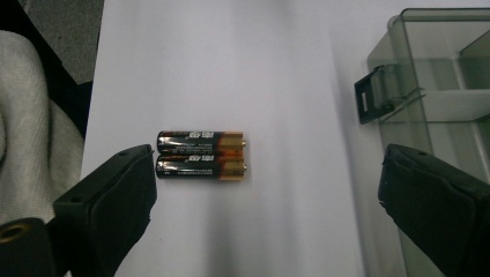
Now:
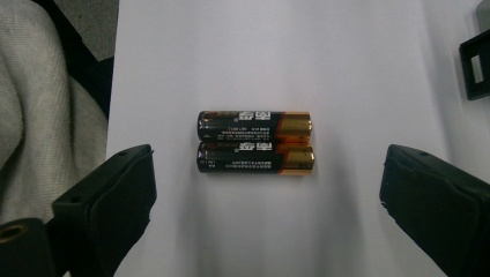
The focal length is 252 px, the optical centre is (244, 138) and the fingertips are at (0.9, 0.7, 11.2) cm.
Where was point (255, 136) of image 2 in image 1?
[201, 150]
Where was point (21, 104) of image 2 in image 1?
[4, 124]
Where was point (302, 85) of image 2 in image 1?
[241, 111]
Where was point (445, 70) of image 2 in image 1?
[347, 101]
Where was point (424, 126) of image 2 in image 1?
[332, 143]
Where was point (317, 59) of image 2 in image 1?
[253, 90]
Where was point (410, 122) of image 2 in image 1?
[322, 140]
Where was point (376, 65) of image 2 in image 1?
[297, 96]
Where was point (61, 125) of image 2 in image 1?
[40, 142]
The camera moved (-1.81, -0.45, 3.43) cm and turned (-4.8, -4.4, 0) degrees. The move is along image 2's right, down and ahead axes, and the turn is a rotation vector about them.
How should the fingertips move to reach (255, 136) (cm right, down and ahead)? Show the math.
In image 1: (201, 150)
Lens distortion: small
With the camera's turn undone = (201, 150) rotated by (4.8, 4.4, 0) degrees = (221, 129)
Parallax in x = 221 - 255 = -34 px
Pixels from centre = 221 - 244 = -23 px
Depth = (focal length * move right - pixels from centre * move ahead) / parallax = (252 * (-1.81) - (-23) * 3.43) / (-34) = (-456.12 - (-78.89)) / (-34) = -377.23 / (-34) = 11.1 cm
Right of the camera = (x - centre x) * depth / focal length = (255 - 244) * 11.1 / 252 = 0.5 cm
Down from the camera = (y - centre y) * depth / focal length = (136 - 138) * 11.1 / 252 = -0.1 cm
Offset = (right, down, depth) - fingertips = (0.5, -0.1, 11.1) - (0.9, 0.7, 11.2) = (-0.4, -0.8, -0.1) cm
Between the fingers? yes
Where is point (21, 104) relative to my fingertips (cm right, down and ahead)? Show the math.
In image 1: (4, 124)
Lens distortion: small
With the camera's turn undone = (4, 124) rotated by (4.8, 4.4, 0) degrees = (37, 104)
Parallax in x = 37 - 21 = 16 px
Pixels from centre = 37 - 244 = -207 px
Depth = (focal length * move right - pixels from centre * move ahead) / parallax = (252 * (-1.81) - (-207) * 3.43) / 16 = (-456.12 - (-710.01)) / 16 = 253.89 / 16 = 15.9 cm
Right of the camera = (x - centre x) * depth / focal length = (21 - 244) * 15.9 / 252 = -14.1 cm
Down from the camera = (y - centre y) * depth / focal length = (104 - 138) * 15.9 / 252 = -2.1 cm
Offset = (right, down, depth) - fingertips = (-14.1, -2.1, 15.9) - (0.9, 0.7, 11.2) = (-15.0, -2.8, 4.7) cm
Between the fingers? no
